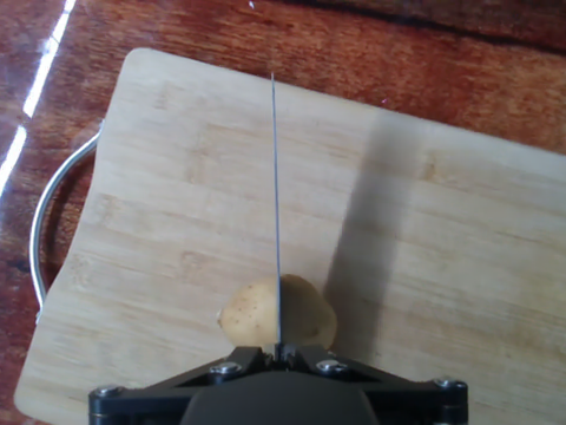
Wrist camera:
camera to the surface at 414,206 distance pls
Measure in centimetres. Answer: 32.5 cm
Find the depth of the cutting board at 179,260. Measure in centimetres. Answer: 32.3 cm
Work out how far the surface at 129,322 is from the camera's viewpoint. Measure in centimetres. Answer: 31.9 cm
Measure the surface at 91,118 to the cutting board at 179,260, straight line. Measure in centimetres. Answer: 11.6 cm
